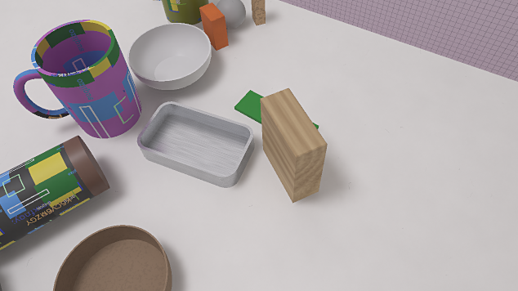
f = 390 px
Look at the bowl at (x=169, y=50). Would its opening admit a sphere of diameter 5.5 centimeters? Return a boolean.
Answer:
true
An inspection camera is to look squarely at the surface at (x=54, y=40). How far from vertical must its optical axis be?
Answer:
90°
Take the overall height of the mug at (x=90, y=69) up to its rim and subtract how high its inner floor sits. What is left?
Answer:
10.1 centimeters
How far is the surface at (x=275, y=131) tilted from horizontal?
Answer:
88°
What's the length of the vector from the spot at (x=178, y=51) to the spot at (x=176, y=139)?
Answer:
14.2 centimeters
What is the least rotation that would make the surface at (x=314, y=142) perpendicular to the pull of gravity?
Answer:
1°
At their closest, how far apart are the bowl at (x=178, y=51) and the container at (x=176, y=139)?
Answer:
2.0 centimeters
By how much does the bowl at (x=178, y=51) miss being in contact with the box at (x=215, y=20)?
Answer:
1.1 centimeters
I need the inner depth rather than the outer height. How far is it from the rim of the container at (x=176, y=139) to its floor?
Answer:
2.0 centimeters
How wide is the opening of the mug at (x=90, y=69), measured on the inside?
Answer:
7.4 centimeters
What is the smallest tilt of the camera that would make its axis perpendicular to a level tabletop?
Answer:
33°
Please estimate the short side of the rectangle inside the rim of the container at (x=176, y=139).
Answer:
6.2 centimeters
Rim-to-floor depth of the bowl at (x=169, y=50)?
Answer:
3.6 centimeters
